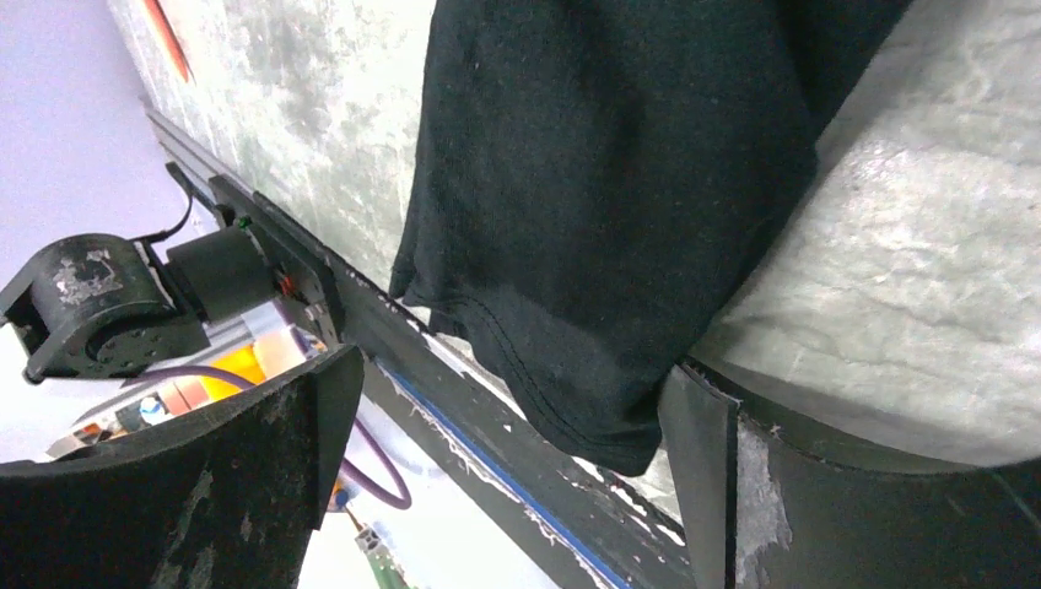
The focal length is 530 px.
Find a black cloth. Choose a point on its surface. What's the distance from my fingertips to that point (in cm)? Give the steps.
Where the fingertips would meet: pixel (509, 359), depth ≈ 14.9 cm
Black cloth: pixel (626, 115), depth ≈ 10.7 cm
Forward = object depth − fingertip depth = 10.7 − 14.9 = -4.2 cm
Right of the fingertips ≈ 2.5 cm
Down from the fingertips ≈ -5.4 cm
Straight-line distance = √(forward² + right² + down²) = √((-4.2)² + 2.5² + (-5.4)²) = 7.3 cm
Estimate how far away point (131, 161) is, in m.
0.565
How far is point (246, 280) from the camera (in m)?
0.376
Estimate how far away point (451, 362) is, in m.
0.267
